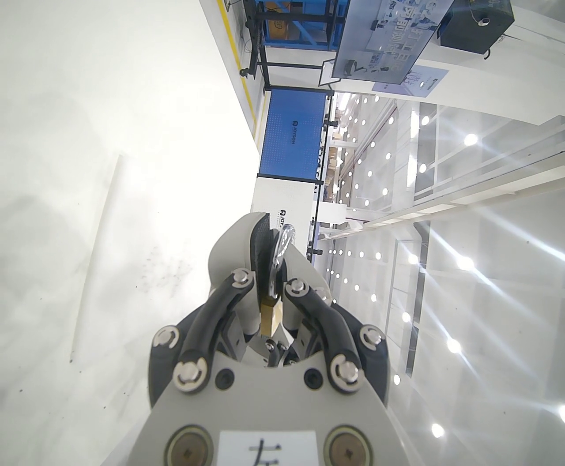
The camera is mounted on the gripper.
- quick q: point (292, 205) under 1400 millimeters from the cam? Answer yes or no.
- no
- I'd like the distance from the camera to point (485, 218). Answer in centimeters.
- about 484.6 centimeters
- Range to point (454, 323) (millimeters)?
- about 4925 millimeters
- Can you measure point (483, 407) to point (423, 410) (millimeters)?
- about 1534 millimeters
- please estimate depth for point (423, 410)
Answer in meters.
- about 4.983 meters
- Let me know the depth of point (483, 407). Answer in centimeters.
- about 387.8 centimeters
